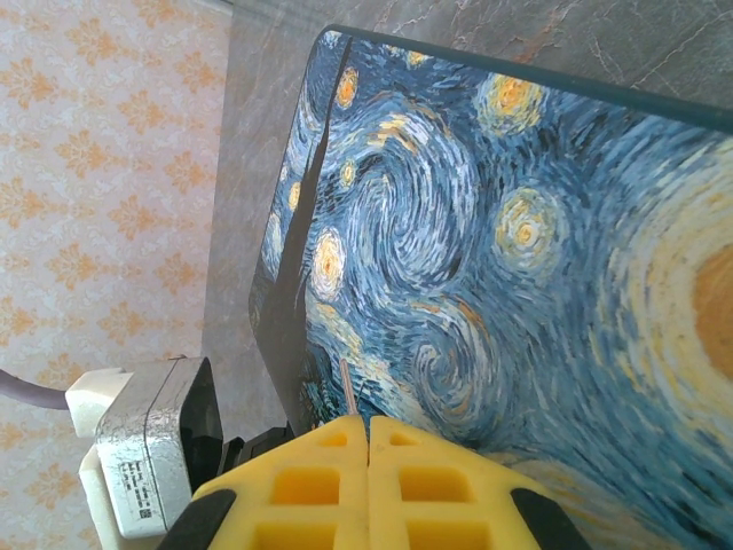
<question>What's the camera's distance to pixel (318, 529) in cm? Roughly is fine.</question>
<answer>6</answer>
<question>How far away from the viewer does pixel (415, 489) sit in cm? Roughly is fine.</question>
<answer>7</answer>
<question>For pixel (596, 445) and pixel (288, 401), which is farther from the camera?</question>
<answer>pixel (288, 401)</answer>
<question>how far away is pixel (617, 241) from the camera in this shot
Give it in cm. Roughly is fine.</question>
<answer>7</answer>
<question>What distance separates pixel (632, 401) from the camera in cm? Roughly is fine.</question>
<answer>6</answer>
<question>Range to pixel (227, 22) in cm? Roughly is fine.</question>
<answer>64</answer>
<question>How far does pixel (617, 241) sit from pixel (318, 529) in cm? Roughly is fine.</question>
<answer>6</answer>
